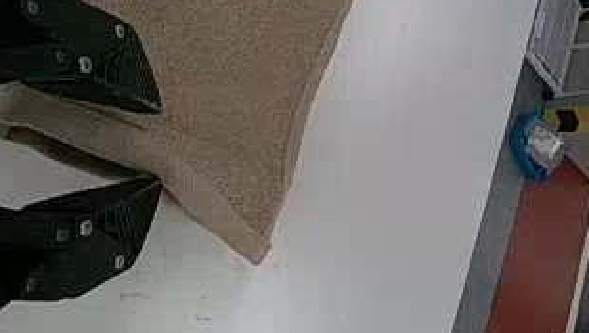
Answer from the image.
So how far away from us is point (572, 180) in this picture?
237.4 centimeters
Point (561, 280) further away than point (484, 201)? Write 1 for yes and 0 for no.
1
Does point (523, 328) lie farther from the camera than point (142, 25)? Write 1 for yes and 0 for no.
1
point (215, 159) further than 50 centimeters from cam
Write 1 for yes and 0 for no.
0
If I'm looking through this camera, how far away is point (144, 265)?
25.1 centimeters
